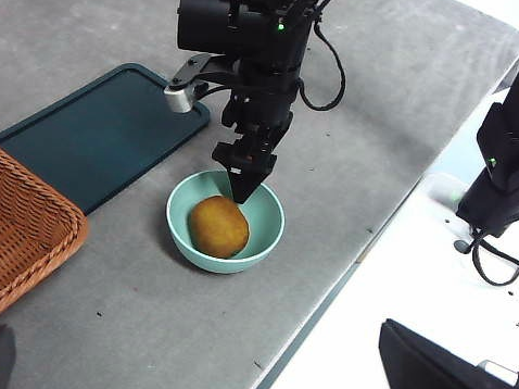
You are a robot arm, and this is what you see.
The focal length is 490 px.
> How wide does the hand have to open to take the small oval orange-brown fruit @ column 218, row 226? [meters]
about 0.063 meters
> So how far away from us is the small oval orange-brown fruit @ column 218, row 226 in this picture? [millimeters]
about 502 millimeters
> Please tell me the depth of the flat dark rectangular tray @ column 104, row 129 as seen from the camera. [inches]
about 24.7 inches
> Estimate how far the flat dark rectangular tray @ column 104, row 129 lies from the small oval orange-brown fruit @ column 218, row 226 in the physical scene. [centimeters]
about 22.4 centimeters
